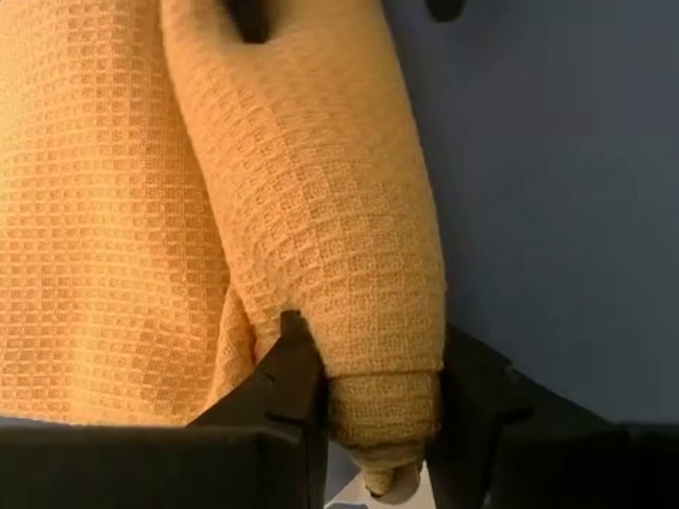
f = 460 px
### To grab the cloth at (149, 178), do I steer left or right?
Left!

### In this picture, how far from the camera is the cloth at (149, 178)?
Roughly 4.6 inches.

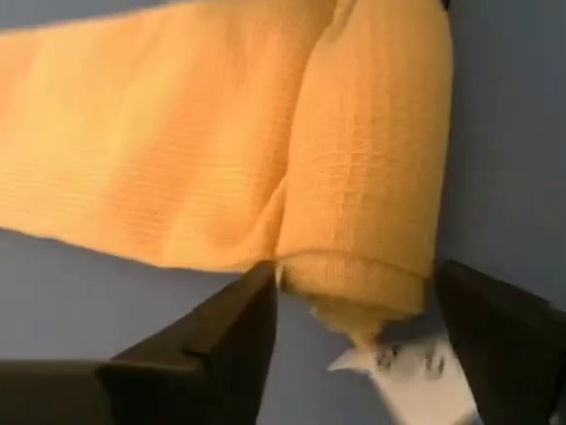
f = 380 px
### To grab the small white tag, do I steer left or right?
Right!

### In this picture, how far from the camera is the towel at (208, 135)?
Roughly 6.1 inches.

